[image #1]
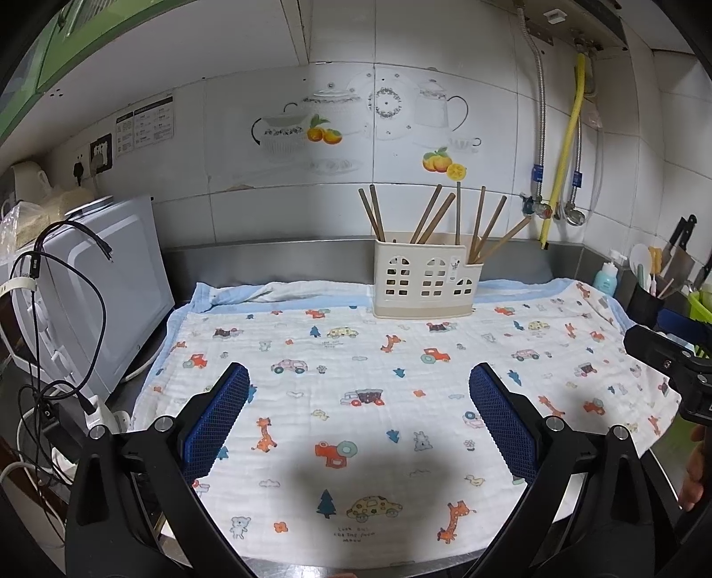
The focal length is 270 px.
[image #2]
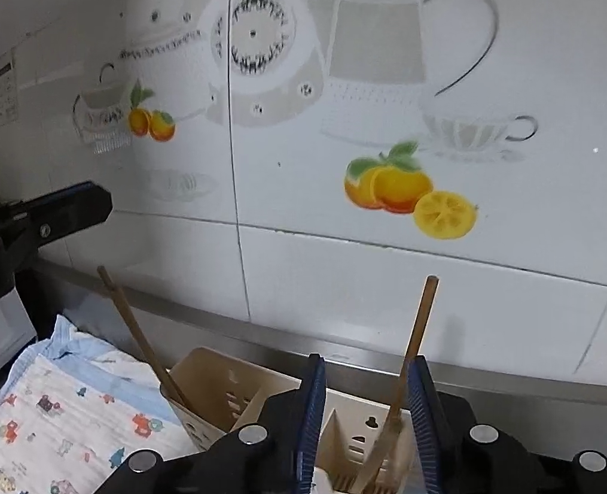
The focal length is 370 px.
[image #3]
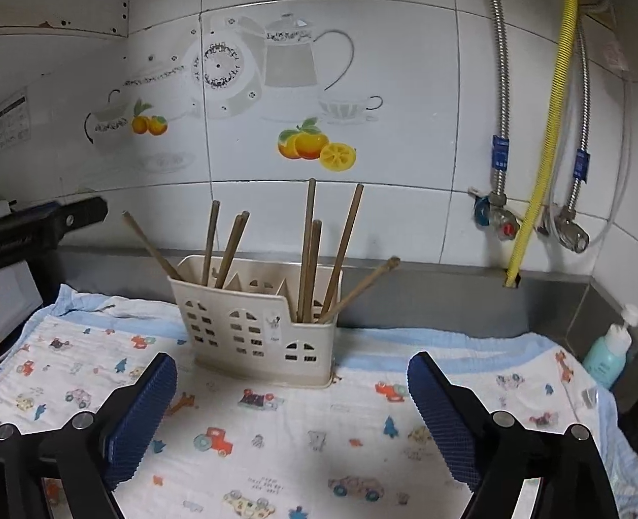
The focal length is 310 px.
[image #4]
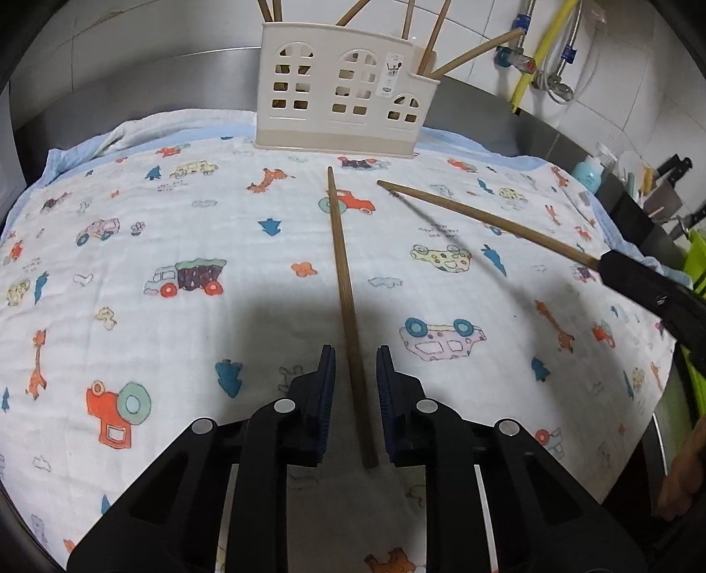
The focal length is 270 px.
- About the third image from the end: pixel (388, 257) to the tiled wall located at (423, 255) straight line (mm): 29
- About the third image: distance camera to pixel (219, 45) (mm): 325
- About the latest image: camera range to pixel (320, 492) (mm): 88
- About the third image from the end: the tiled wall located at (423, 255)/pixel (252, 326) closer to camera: tiled wall located at (423, 255)
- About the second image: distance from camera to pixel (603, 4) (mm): 140
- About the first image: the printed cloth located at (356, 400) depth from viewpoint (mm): 327
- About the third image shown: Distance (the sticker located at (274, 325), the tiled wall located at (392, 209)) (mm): 219
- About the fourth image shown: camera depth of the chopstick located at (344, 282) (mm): 161
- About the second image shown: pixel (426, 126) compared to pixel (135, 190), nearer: pixel (426, 126)
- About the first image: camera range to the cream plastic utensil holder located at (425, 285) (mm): 461
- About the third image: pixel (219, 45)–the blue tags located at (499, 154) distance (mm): 381
